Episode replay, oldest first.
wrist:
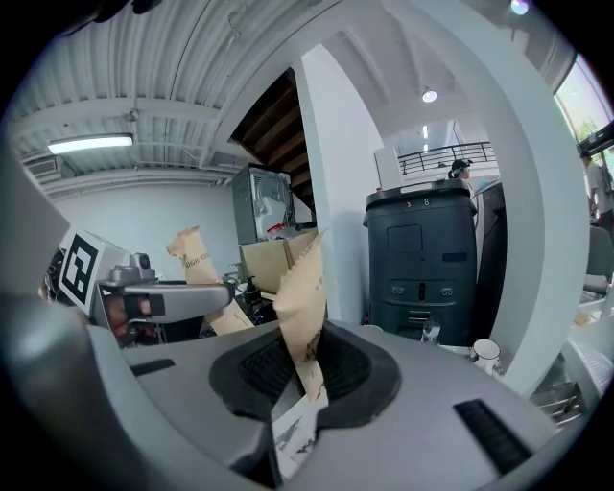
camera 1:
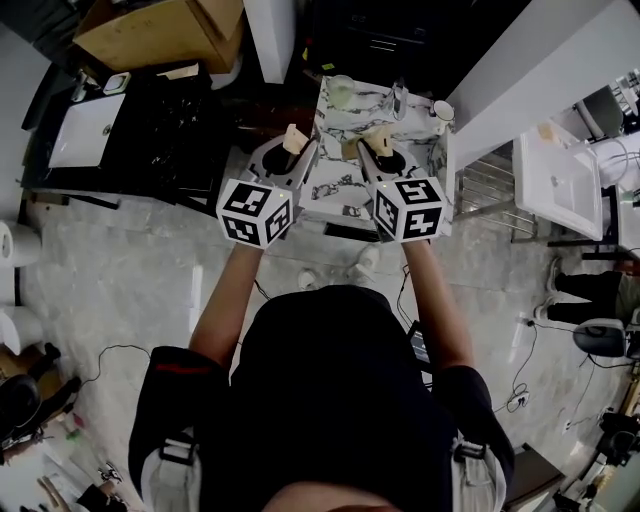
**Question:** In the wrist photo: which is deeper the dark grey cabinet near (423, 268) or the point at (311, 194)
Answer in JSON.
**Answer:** {"value": "point at (311, 194)"}

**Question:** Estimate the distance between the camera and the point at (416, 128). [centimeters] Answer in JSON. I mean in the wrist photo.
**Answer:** {"value_cm": 330.6}

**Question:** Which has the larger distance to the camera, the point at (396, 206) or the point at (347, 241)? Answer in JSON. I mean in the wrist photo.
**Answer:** {"value": "point at (347, 241)"}

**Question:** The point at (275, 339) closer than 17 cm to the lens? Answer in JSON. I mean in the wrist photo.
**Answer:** {"value": true}

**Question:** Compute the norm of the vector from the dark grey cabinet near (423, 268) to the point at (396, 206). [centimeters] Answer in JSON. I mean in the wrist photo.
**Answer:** {"value_cm": 30.5}

